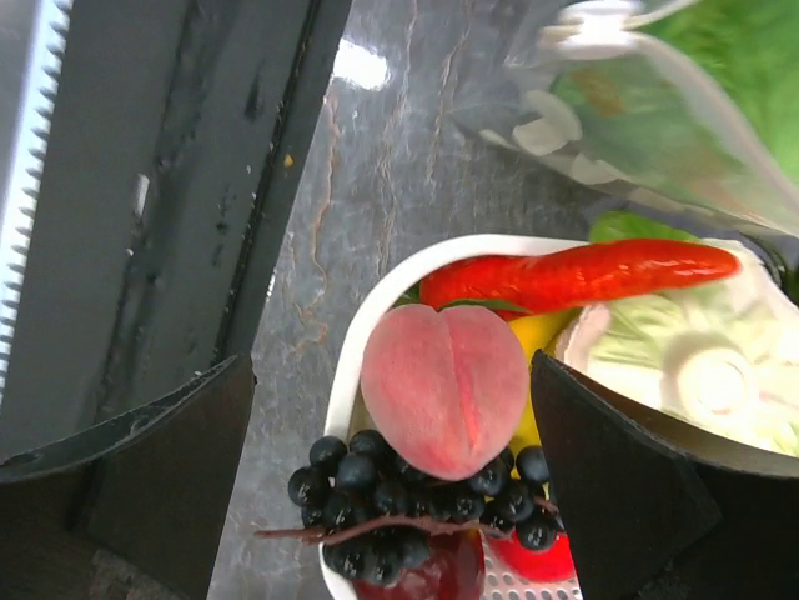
how far is the red chili at pixel column 592, row 274 in front of gripper along the direction its pointing
Answer: Estimated 5.8 cm.
Fingertips: closer than 5 cm to the dark fruit at pixel column 308, row 488?
Answer: No
What side-to-side motion aligns the claw with the basket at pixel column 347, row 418?
Answer: 2.2 cm left, roughly.
Need to know: does aligning with the red fruit at pixel column 453, row 574 require a leftward move of the jaws?
Answer: No
On which side, left or right, of the fingers is the red chili at pixel column 592, row 274?
Answer: The answer is right.
camera to the red fruit at pixel column 453, row 574 distance pls
Answer: Approximately 24.4 cm.
Does the TCP fall short of the basket after 1.5 cm along its heading?
Answer: Yes
